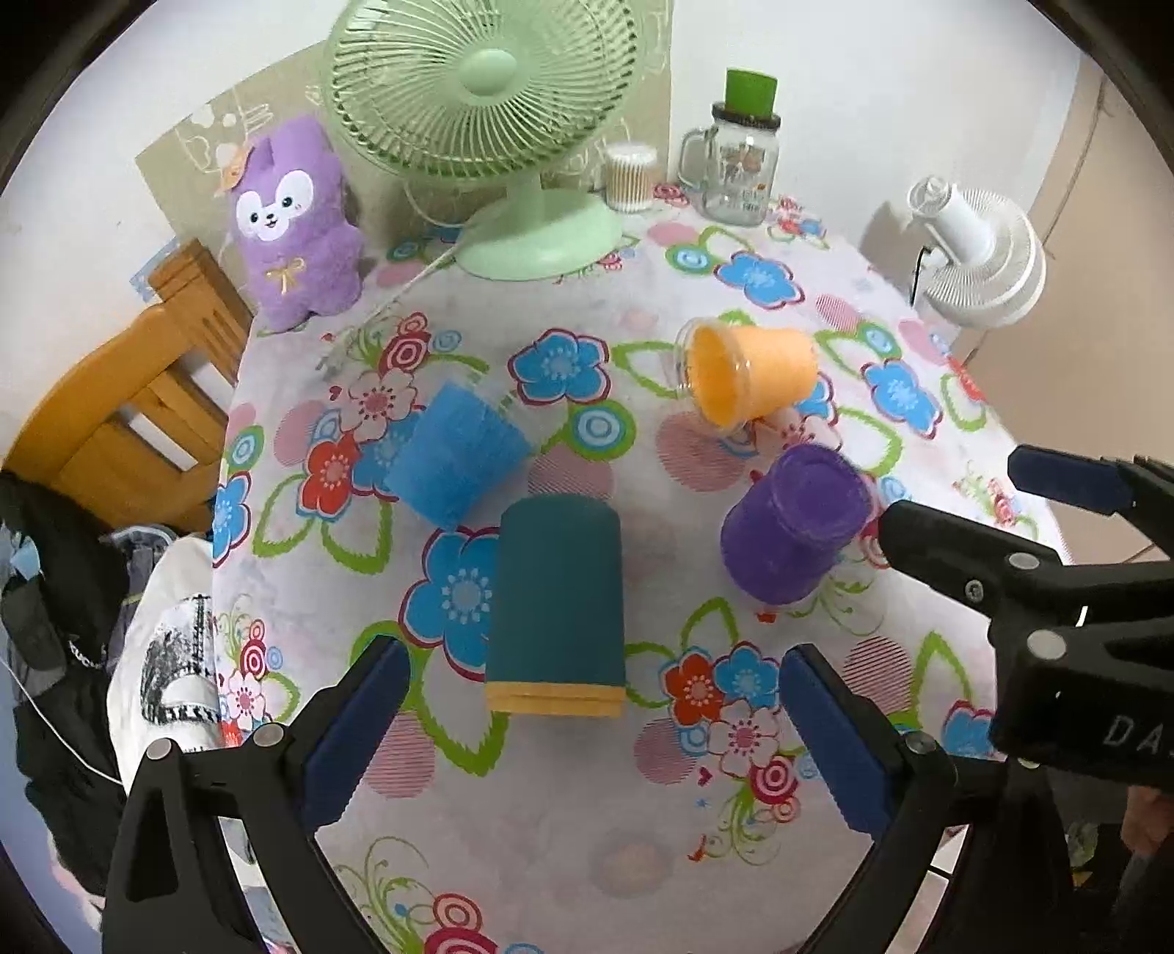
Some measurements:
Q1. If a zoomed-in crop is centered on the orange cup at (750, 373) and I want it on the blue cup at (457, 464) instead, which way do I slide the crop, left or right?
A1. left

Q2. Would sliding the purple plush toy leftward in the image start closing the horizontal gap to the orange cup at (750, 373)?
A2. no

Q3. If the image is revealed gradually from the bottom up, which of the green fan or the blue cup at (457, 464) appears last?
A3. the green fan

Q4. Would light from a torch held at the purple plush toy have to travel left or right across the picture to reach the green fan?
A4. right

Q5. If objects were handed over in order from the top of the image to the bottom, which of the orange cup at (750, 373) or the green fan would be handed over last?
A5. the orange cup

